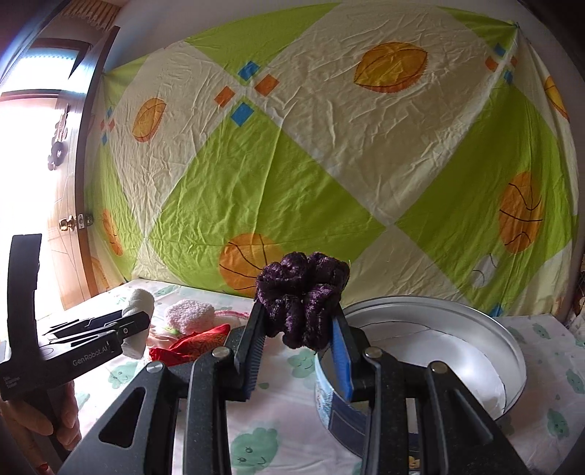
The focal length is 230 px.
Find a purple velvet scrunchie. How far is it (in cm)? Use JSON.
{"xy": [299, 289], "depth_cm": 12.1}
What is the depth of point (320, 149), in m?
0.334
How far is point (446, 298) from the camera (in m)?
0.356
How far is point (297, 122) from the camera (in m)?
0.331
